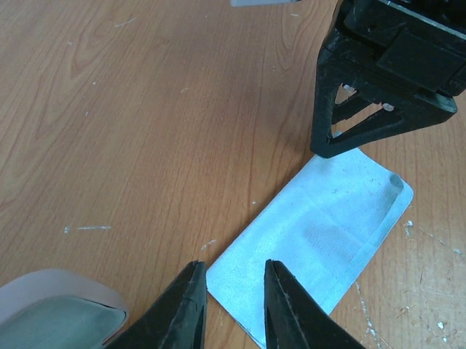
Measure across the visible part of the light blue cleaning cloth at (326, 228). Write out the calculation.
Real span ≈ 14.0 cm
Edge pixels: (239, 323), (383, 168)
Span in pixels = √((383 - 239)² + (323 - 168)²) = 212 px
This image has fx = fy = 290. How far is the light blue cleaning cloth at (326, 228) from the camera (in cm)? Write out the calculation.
Distance from the camera = focal length × real span / span in pixels = 290 × 14.0 / 212 = 19.2 cm
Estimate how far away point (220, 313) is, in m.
0.165
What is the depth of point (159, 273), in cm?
17.8
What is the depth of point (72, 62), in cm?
27.4
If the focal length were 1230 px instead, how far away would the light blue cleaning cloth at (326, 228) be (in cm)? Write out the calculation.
Distance from the camera = focal length × real span / span in pixels = 1230 × 14.0 / 212 = 81.2 cm
